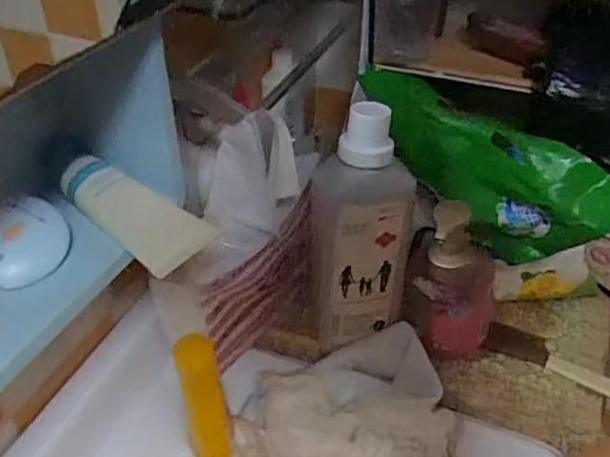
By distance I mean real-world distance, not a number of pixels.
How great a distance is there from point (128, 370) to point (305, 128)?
32.1 cm

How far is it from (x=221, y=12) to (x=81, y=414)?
416 millimetres

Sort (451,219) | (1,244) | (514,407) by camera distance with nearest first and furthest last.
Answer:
(1,244) < (451,219) < (514,407)

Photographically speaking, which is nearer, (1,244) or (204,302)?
(1,244)

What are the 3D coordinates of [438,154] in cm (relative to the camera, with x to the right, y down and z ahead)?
(13.1, -7.3, 58.9)

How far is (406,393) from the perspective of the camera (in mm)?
634

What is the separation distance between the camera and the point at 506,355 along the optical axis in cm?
66.3

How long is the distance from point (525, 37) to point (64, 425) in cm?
70.5

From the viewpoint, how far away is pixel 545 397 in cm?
61.8

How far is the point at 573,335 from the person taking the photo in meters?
0.690

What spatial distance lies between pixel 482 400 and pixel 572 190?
0.763 feet

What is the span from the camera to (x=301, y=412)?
60.0cm

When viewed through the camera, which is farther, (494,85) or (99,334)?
(494,85)

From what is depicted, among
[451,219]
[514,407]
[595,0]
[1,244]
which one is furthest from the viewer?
[595,0]

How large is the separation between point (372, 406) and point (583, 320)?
11.41 inches

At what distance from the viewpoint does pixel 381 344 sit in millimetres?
649

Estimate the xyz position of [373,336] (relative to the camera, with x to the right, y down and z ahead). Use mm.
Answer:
(74, 116, 649)

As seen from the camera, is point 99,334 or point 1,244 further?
point 99,334

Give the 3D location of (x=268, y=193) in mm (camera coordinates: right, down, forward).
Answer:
(-34, -32, 560)

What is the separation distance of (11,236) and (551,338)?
22.24 inches

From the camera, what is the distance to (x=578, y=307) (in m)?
0.726

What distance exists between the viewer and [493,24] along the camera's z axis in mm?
778

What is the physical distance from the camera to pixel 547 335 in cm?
68.7
